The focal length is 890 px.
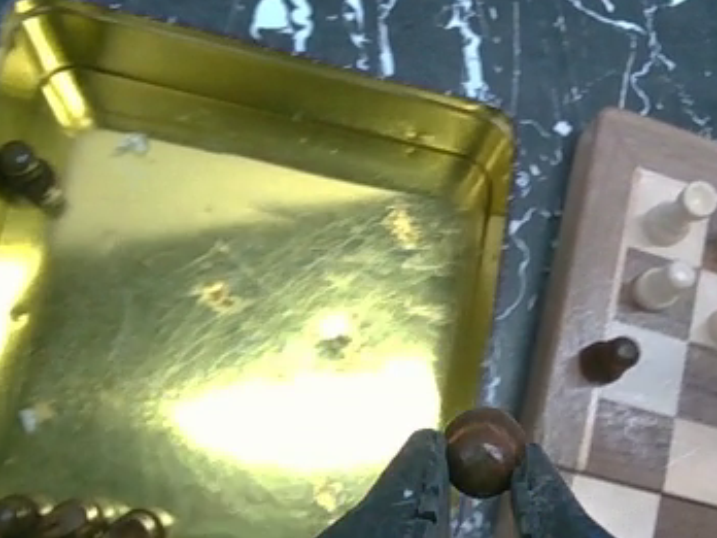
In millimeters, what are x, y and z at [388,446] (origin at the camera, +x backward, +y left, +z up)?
(-321, -11, -64)

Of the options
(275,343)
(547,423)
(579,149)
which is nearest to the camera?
(547,423)

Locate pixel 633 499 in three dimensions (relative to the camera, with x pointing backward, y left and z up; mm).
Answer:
(-303, -98, -82)

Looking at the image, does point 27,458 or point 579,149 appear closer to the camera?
point 27,458

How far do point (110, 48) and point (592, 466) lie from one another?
0.721ft

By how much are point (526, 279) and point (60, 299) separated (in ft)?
0.56

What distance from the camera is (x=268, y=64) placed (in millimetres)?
313

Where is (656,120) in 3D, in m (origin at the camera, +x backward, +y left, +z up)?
(-0.345, -0.118, 0.059)

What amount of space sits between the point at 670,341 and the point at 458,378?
0.08 m

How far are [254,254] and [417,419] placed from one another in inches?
3.32

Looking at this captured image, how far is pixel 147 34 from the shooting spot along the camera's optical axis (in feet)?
1.03

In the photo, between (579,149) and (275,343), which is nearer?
(275,343)

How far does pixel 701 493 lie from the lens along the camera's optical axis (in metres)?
0.30

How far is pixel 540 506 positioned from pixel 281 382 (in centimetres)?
22.5

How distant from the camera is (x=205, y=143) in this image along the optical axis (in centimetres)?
34.5

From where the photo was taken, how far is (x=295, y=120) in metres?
0.34

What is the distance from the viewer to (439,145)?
33.5 centimetres

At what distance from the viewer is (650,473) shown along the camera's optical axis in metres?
0.31

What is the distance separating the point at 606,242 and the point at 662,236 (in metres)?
0.02

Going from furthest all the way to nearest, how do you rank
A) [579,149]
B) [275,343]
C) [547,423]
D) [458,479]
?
[579,149] > [275,343] > [547,423] > [458,479]

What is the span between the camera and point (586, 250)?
1.072 ft

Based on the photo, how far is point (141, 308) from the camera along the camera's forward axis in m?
0.33

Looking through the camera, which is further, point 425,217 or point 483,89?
point 483,89
